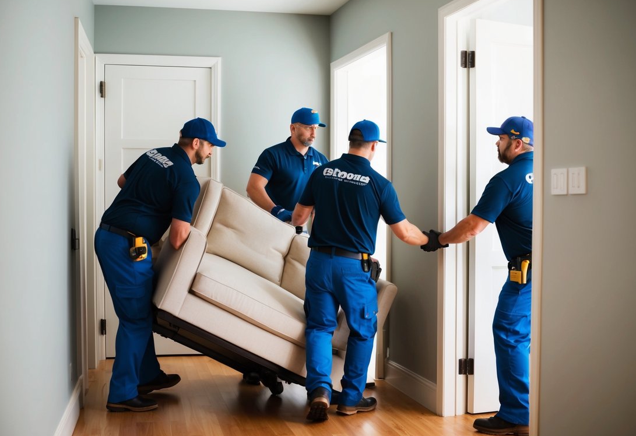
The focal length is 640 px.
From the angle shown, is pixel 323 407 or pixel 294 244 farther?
pixel 294 244

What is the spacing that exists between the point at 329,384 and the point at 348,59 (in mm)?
2612

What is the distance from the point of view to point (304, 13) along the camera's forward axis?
539cm

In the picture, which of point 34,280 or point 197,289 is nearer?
point 34,280

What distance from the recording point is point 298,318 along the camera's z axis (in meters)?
3.54

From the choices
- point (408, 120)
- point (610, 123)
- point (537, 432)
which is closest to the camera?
point (610, 123)

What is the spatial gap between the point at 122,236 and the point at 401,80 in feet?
6.43

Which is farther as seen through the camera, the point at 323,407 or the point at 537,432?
the point at 323,407

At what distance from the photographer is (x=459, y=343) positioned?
358 centimetres

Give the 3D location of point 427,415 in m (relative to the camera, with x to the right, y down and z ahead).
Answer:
(0.61, 1.10, 3.57)

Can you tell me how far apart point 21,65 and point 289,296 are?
2069 mm

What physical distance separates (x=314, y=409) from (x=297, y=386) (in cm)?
95

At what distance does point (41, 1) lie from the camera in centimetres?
253

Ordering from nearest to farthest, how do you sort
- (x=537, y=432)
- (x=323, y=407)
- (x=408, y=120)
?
(x=537, y=432) < (x=323, y=407) < (x=408, y=120)

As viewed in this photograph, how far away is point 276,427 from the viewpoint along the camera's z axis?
3312 mm

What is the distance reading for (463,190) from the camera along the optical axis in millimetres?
3590

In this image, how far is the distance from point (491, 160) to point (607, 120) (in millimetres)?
1430

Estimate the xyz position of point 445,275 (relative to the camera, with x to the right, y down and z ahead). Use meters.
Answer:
(0.70, 0.32, 3.54)

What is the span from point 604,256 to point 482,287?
139 cm

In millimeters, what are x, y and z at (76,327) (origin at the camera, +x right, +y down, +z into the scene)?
(-1317, 598, 3474)

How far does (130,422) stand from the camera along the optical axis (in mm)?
3341

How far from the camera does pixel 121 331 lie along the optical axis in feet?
11.4

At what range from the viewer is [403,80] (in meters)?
4.03
